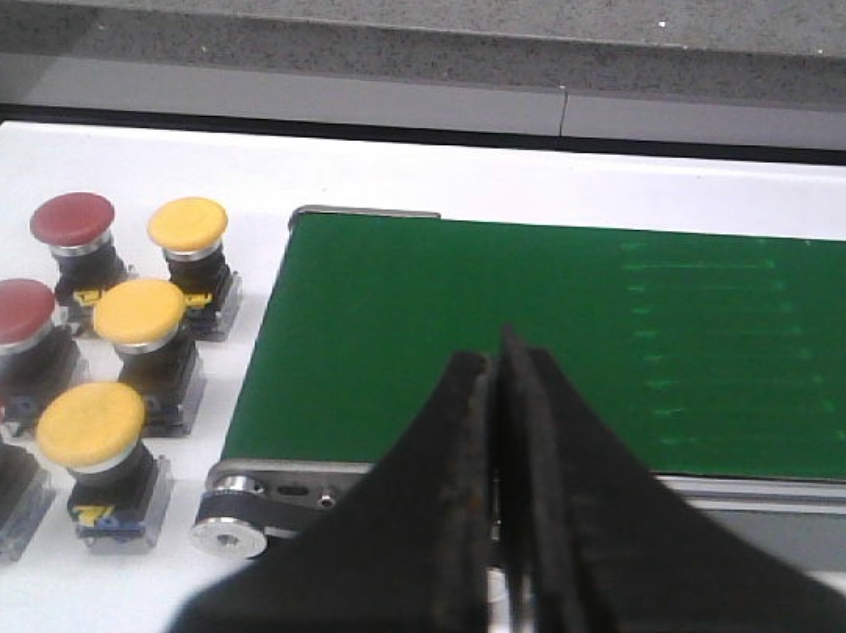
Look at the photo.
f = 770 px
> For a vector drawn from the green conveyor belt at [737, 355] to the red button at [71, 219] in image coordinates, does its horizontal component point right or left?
left
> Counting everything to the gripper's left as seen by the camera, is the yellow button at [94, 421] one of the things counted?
yes
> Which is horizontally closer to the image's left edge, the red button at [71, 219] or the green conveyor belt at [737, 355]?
the red button
